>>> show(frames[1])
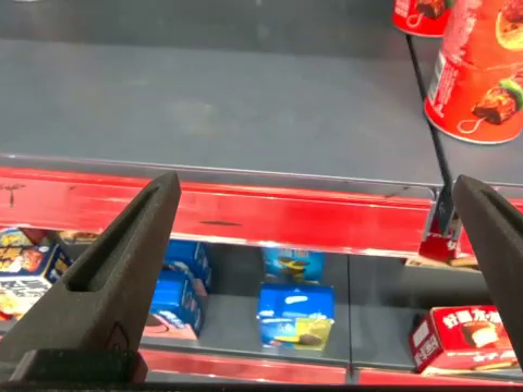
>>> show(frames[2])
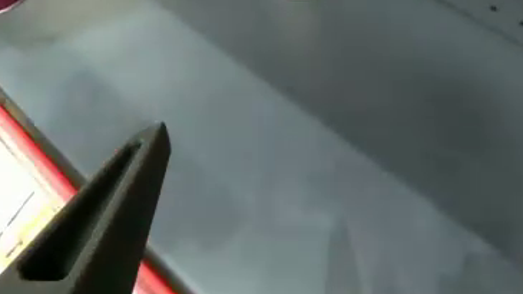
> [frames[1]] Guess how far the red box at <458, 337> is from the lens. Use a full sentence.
In camera coordinates, the red box at <458, 337> has a depth of 420 mm.
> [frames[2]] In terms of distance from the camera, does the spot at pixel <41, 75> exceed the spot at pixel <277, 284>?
Yep
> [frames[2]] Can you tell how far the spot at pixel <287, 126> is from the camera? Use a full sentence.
From where the picture was taken, the spot at pixel <287, 126> is about 341 mm away.
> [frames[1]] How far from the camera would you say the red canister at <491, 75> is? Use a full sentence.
The camera is separated from the red canister at <491, 75> by 181 mm.
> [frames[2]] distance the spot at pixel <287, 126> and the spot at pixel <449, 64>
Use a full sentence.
The segment joining the spot at pixel <287, 126> and the spot at pixel <449, 64> has a length of 137 mm.
